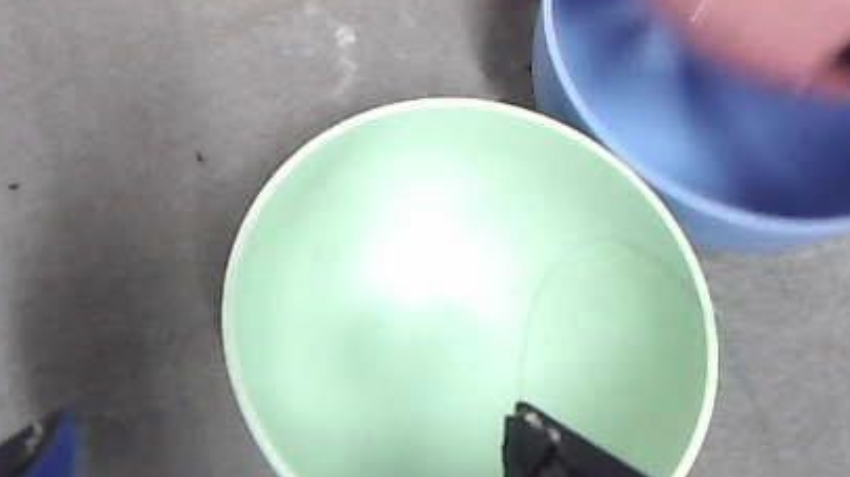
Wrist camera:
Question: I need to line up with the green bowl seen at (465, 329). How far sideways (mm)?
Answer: right: 65 millimetres

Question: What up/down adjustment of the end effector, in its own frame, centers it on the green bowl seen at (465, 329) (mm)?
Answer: down: 83 millimetres

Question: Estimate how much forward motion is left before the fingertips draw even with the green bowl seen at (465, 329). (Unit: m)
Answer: 0.210 metres

